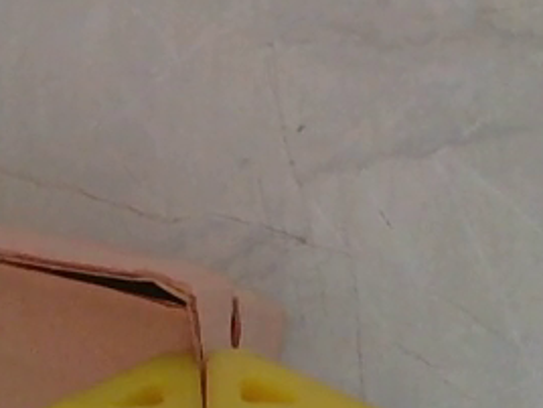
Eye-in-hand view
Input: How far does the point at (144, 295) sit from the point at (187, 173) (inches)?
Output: I'd say 4.7 in.
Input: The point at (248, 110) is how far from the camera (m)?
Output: Maybe 0.233 m.
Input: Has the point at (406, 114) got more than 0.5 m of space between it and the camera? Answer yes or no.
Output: no
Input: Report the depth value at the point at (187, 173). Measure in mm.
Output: The point at (187, 173) sits about 231 mm away.
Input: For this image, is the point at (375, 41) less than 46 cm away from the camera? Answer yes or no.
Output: yes
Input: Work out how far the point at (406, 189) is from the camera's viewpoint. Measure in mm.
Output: Around 227 mm.
